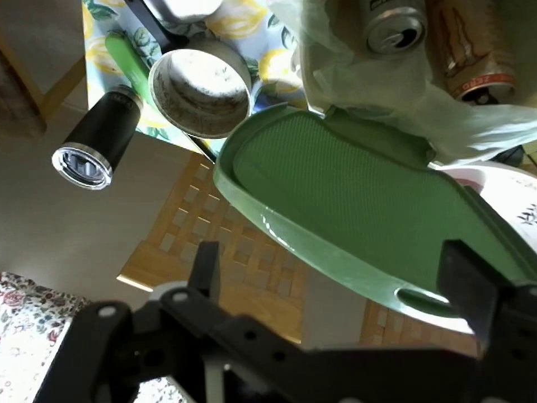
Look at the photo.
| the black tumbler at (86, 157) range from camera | 63.4 cm |
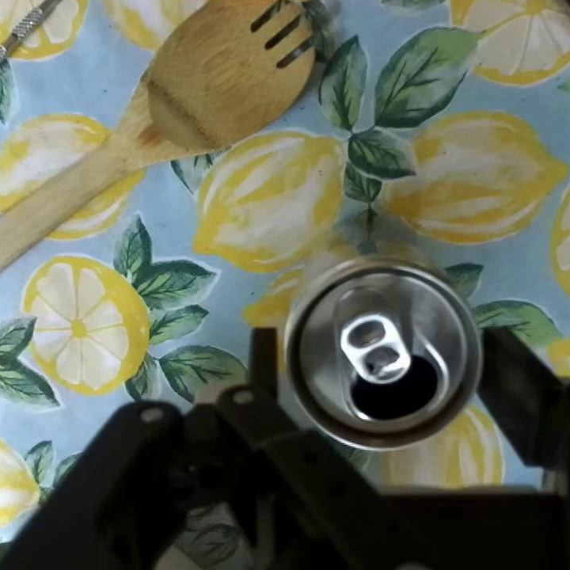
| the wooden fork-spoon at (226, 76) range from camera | 28.9 cm |
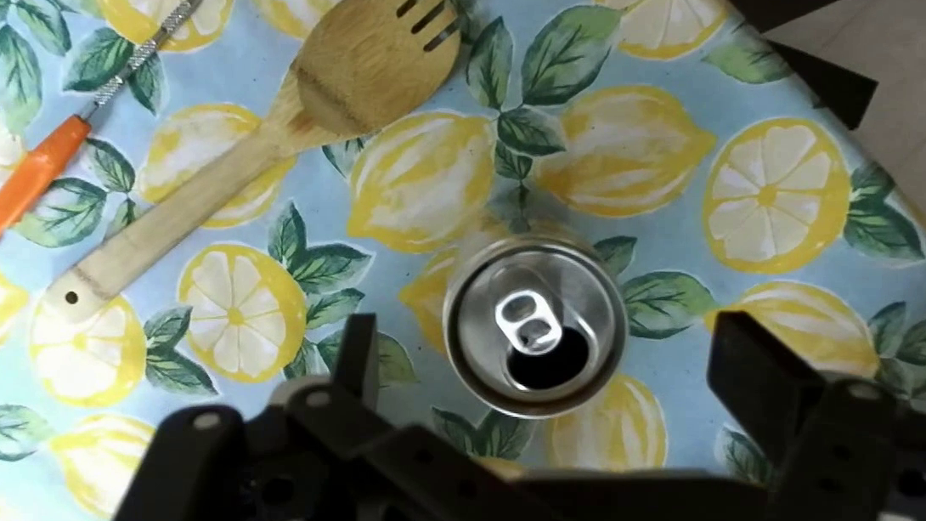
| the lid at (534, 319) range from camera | 18.2 cm |
